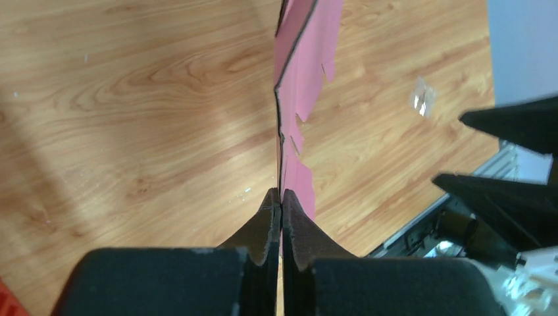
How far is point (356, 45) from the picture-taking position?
414 millimetres

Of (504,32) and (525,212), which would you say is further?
(504,32)

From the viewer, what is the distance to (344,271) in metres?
0.032

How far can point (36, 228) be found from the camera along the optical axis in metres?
0.267

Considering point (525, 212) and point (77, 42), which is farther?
point (77, 42)

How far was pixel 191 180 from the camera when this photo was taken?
1.083ft

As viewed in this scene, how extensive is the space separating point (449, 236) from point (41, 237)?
0.608 meters

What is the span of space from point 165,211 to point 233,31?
221mm

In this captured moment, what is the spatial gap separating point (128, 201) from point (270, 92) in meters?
0.206

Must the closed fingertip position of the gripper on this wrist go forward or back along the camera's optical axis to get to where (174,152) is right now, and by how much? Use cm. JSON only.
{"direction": "forward", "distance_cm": 16.8}

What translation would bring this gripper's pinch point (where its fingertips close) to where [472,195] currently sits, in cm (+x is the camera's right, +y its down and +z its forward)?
(14.2, 0.9, 6.2)

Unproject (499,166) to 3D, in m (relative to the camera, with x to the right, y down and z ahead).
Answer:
(0.506, 0.015, 0.661)

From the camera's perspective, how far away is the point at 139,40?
285mm

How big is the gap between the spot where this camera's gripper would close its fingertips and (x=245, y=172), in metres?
0.217

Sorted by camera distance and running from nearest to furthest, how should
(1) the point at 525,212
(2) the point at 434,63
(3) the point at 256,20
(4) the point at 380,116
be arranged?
(1) the point at 525,212
(3) the point at 256,20
(4) the point at 380,116
(2) the point at 434,63

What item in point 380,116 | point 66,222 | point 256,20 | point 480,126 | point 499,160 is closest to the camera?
point 480,126

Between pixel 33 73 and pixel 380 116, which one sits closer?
pixel 33 73

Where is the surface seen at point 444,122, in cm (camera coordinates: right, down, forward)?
(30.6, -7.2, 54.0)

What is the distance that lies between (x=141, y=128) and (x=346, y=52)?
290 mm

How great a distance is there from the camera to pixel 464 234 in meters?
0.505

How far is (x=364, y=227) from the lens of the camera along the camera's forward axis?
478 millimetres

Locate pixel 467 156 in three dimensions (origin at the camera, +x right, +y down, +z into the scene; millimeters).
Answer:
(386, -9, 594)

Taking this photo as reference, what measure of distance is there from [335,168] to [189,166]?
0.696ft

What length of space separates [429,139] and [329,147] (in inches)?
9.10

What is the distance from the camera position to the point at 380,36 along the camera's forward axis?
17.08 inches

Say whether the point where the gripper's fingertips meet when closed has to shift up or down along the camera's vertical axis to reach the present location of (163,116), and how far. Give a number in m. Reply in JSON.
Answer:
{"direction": "up", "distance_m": 0.065}

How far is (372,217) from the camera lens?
18.98 inches
